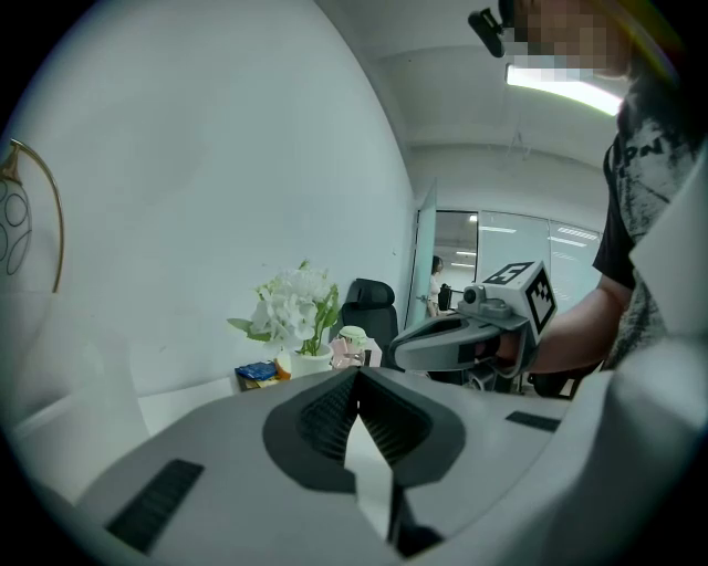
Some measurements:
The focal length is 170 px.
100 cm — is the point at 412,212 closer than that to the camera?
nope

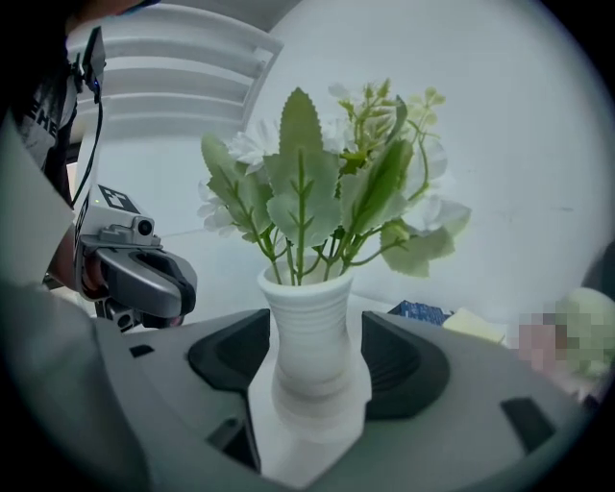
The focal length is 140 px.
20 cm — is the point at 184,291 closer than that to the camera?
yep

